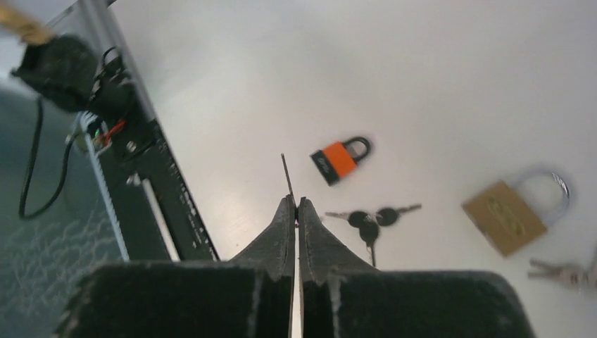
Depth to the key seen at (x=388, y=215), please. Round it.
36 centimeters
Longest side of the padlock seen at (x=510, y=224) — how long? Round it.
11 centimeters
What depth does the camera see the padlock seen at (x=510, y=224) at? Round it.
31 centimeters
